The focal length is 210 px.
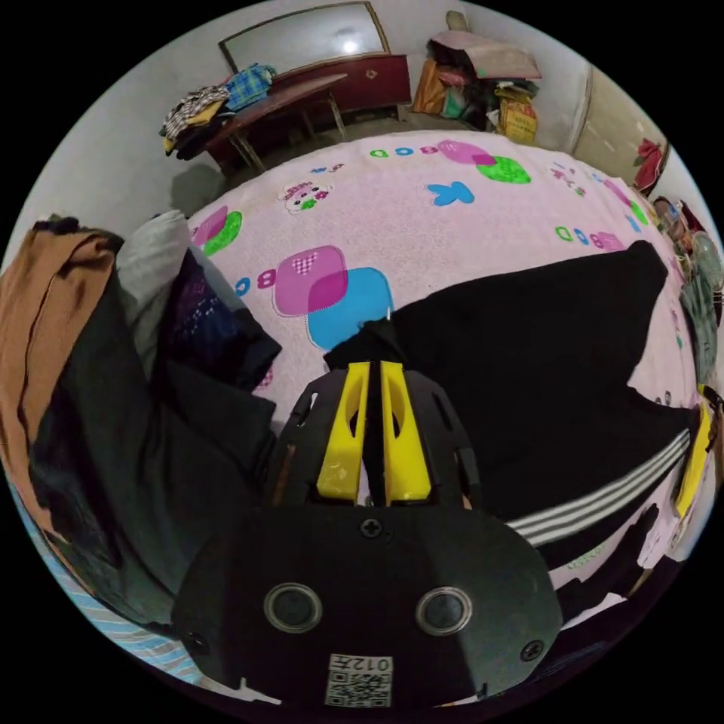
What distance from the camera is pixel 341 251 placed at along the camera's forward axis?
27.5cm

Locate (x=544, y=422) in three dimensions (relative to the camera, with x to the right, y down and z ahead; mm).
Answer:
(200, 60, 179)

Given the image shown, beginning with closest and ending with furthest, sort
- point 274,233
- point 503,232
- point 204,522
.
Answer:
point 204,522 < point 503,232 < point 274,233

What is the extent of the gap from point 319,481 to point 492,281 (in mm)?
248

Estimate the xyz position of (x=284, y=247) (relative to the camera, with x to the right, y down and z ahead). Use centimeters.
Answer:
(-12.9, -19.4, 29.8)

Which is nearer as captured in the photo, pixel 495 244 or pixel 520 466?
pixel 520 466

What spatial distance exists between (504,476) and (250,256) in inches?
19.31

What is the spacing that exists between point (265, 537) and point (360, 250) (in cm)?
30.9

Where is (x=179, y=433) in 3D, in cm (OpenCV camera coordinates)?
(-13.3, 4.7, 11.3)

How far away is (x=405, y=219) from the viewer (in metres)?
0.263

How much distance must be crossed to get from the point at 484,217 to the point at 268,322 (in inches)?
14.06

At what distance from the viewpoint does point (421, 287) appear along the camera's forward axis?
244mm

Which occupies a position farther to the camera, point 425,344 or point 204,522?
point 425,344

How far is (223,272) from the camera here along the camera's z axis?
0.323m

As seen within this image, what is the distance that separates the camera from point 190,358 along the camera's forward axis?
197mm

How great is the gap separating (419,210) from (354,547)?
1.205 ft

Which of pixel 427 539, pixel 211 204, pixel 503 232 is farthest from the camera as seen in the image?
pixel 211 204

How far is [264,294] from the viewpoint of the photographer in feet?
0.955

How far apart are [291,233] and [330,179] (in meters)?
0.144

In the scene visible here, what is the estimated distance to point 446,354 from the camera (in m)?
0.203

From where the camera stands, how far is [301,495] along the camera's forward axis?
0.192 ft

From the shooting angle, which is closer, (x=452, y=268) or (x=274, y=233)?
(x=452, y=268)

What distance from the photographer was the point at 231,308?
0.744 feet
